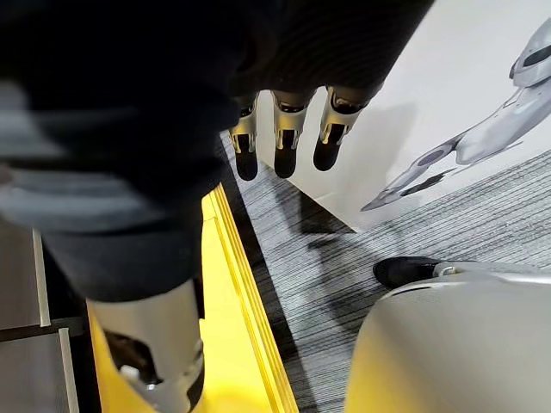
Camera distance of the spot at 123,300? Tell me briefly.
The camera is separated from the spot at 123,300 by 6.3 cm.
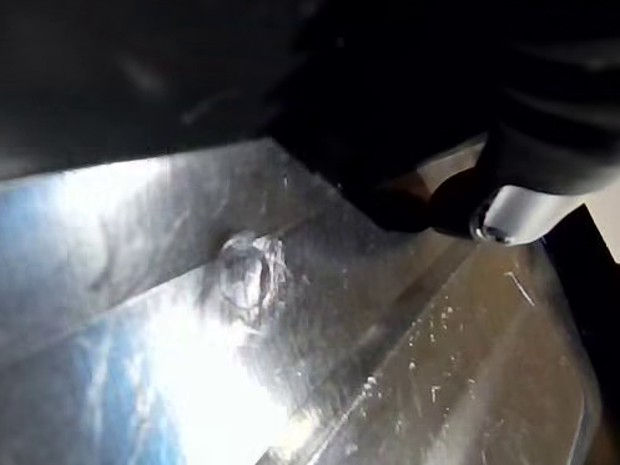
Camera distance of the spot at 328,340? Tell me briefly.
The camera is separated from the spot at 328,340 by 7.6 cm.
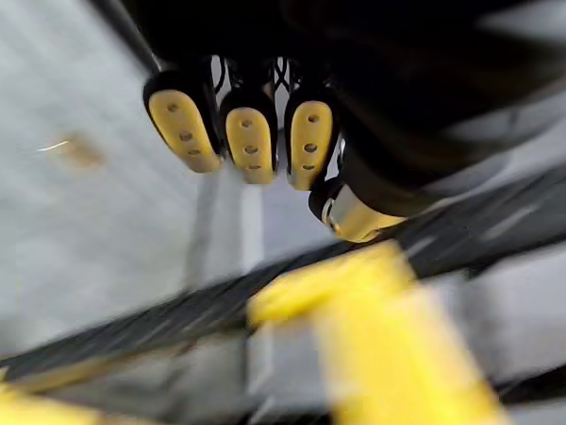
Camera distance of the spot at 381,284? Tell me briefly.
The camera is separated from the spot at 381,284 by 16.6 cm.
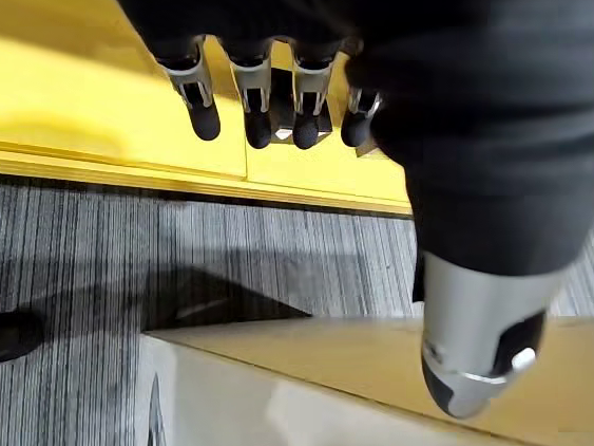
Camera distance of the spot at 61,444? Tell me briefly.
The camera is separated from the spot at 61,444 by 44.1 cm.
